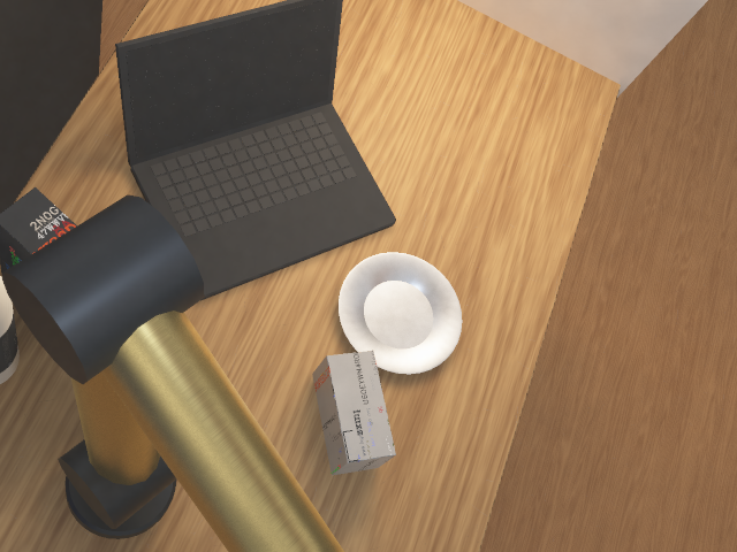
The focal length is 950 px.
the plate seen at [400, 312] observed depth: 129 cm
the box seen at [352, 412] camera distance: 114 cm
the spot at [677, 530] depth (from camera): 214 cm
